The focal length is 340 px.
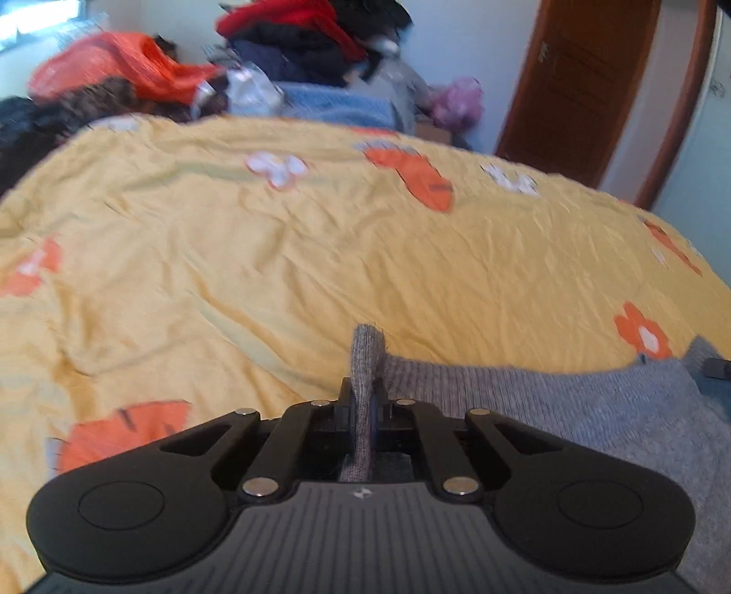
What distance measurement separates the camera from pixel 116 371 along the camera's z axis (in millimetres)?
148

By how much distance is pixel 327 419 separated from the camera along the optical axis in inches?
4.03

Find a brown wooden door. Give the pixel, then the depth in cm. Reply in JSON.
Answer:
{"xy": [575, 87], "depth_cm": 155.7}

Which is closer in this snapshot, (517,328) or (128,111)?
(517,328)

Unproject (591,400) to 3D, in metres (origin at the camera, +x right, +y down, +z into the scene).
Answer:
(0.144, 0.060, 0.172)

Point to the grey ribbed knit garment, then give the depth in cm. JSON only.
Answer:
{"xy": [548, 402], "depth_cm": 17.1}

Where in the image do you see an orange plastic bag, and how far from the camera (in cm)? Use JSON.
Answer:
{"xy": [119, 64], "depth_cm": 42.3}

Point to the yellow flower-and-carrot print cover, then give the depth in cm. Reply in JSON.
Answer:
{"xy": [274, 256], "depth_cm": 23.1}

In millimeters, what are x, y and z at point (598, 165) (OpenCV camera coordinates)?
(1733, -1018, 1902)

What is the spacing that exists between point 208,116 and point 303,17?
0.926 metres

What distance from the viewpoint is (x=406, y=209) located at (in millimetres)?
314

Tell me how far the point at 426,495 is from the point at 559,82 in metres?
2.446

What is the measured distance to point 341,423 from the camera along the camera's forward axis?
0.100 m

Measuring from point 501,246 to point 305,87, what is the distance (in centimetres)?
57.0

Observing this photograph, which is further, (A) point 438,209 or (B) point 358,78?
(B) point 358,78

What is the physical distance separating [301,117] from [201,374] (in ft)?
1.844

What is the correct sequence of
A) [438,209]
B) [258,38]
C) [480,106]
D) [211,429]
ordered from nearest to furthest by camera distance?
[211,429]
[438,209]
[258,38]
[480,106]

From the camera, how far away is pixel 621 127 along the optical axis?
1.652 metres

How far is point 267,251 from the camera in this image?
0.763ft

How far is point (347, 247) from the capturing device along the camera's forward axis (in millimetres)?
257

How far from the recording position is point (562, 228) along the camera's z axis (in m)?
0.366
